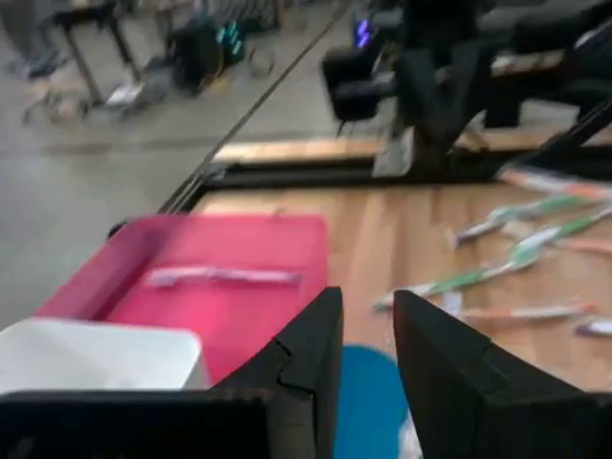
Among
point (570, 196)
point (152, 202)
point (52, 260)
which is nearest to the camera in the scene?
point (570, 196)

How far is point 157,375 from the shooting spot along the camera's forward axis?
14.59 inches

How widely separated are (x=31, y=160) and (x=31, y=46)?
3.845 feet

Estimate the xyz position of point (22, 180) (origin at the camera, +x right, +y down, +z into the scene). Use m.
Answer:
(-2.094, -0.363, 3.156)

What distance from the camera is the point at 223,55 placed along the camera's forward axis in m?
4.521

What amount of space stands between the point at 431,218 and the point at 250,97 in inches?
141.96

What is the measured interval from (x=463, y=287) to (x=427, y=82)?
0.220 m

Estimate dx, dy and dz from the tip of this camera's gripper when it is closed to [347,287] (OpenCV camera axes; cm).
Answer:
(2.9, 4.4, 34.3)

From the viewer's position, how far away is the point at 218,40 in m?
4.370

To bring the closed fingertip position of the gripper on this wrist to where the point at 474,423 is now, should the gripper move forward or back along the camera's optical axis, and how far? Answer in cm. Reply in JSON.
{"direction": "back", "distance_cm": 5.0}

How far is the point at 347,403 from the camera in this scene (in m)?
0.336

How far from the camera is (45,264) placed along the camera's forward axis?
220.5 centimetres

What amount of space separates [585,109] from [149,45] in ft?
16.232

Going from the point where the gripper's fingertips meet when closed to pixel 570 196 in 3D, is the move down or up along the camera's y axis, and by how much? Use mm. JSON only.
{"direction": "up", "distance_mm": 60}

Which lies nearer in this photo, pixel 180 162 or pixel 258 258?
pixel 258 258

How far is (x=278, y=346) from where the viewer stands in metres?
0.073

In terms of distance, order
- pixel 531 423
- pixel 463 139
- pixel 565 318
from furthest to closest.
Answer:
1. pixel 463 139
2. pixel 565 318
3. pixel 531 423

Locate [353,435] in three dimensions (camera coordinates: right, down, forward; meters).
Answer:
(0.037, 0.158, 0.313)

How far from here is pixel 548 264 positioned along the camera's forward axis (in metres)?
0.420

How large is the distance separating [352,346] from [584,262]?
262mm

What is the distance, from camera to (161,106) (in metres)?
4.077

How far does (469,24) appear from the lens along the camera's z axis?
1.010ft

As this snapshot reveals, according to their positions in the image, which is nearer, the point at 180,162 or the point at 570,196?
the point at 570,196

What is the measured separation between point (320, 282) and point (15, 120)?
5.099 metres

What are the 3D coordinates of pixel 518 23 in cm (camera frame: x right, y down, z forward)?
(16.4, -15.9, 30.8)

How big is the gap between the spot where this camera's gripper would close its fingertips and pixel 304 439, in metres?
0.060

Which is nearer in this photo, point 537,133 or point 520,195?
point 520,195
